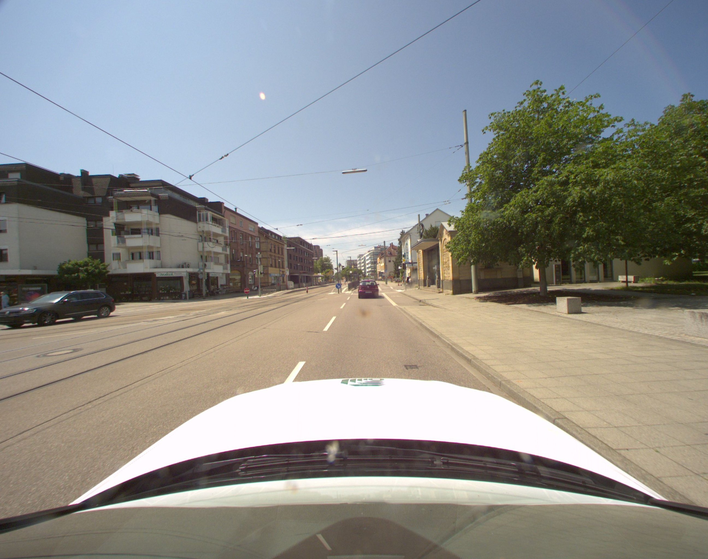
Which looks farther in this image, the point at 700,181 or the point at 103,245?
the point at 103,245

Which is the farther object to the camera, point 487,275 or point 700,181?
point 487,275

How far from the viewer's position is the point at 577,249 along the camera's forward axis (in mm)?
9660

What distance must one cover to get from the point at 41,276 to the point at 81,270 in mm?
5277

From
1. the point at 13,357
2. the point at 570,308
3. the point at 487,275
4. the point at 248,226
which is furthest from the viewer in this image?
the point at 248,226

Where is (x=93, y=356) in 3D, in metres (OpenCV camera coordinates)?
(-6.10, 1.77, 6.09)

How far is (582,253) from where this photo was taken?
9.81m

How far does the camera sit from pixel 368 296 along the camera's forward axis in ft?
71.9

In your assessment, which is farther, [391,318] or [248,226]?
[248,226]

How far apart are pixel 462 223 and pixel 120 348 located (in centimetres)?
1309

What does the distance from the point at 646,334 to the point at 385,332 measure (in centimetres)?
554

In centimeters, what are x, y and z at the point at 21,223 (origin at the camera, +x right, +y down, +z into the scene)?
(-3256, -514, 2556)

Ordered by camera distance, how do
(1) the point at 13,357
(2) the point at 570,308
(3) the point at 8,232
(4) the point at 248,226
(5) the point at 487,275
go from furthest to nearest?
(4) the point at 248,226 > (3) the point at 8,232 > (5) the point at 487,275 > (2) the point at 570,308 > (1) the point at 13,357

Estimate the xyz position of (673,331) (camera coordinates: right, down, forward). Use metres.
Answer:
(6.55, 1.10, 5.52)

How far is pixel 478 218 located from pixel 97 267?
35.4 metres

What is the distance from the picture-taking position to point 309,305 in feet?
52.9

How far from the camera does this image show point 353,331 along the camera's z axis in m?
7.41

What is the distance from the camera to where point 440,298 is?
53.7 feet

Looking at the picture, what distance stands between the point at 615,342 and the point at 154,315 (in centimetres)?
1907

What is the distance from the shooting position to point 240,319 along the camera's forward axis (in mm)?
11296

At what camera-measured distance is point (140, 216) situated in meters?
29.3

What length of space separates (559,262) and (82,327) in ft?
91.0

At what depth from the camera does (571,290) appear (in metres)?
14.9
